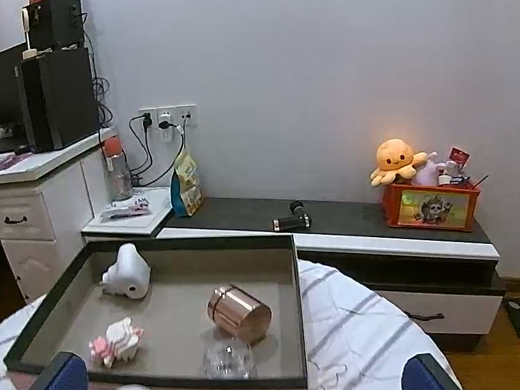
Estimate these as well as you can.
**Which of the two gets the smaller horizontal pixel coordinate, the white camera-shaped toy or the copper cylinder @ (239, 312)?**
the white camera-shaped toy

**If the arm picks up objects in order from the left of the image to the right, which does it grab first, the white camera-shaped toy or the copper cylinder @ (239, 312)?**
the white camera-shaped toy

